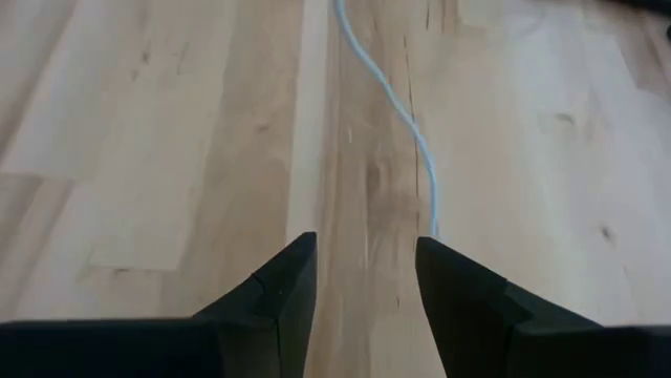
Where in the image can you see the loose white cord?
(404, 117)

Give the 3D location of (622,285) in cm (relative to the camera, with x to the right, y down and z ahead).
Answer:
(18.2, 6.0, 21.4)

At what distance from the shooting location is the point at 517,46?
0.28 metres

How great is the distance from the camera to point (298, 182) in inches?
7.34

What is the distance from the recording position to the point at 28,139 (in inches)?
6.30

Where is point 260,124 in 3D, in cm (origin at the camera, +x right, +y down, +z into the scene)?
(-4.4, -3.8, 19.5)

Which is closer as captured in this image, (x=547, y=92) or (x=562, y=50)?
(x=547, y=92)

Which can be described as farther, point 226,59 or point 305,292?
point 226,59

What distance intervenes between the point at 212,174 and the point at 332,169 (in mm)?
65

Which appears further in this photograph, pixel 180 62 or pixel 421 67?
pixel 421 67

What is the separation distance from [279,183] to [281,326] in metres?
0.13

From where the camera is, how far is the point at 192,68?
0.648ft

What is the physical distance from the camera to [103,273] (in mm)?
146

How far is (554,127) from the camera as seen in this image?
25.7 centimetres

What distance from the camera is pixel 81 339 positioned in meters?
0.03

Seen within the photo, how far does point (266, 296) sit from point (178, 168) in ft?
0.43

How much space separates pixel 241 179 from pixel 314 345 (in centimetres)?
9.0

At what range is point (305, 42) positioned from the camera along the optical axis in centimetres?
22.8
